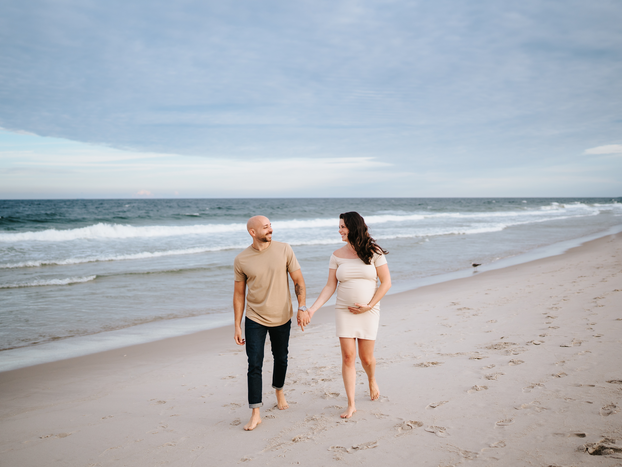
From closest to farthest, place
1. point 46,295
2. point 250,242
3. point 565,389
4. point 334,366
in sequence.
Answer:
point 565,389
point 334,366
point 46,295
point 250,242

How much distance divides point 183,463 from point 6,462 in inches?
58.7

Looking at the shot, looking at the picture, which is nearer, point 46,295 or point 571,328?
point 571,328

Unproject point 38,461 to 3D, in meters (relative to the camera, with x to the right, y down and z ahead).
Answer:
(-2.19, 1.83, 3.30)

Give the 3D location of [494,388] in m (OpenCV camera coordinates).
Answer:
(1.75, 1.48, 3.90)

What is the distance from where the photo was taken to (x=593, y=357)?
14.4 feet

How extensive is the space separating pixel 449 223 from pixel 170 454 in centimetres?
3237

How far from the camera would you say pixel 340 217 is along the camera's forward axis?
367 cm

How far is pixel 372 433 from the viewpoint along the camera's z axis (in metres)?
3.31

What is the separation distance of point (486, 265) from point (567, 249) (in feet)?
17.6

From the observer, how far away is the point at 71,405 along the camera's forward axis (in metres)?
4.41

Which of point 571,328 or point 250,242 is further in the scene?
point 250,242

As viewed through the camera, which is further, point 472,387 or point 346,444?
point 472,387

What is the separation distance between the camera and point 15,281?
37.7 ft

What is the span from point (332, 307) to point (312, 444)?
18.5 feet

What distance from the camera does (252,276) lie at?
365 cm

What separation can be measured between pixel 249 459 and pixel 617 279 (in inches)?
356

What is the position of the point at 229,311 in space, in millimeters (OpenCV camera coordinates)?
(-1721, 1648, 8628)

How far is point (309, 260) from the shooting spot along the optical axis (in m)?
15.2

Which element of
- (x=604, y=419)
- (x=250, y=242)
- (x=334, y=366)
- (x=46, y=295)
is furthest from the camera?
(x=250, y=242)

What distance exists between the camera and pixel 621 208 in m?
61.7

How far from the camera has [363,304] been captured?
3.59 metres

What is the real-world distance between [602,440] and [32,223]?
3638 centimetres
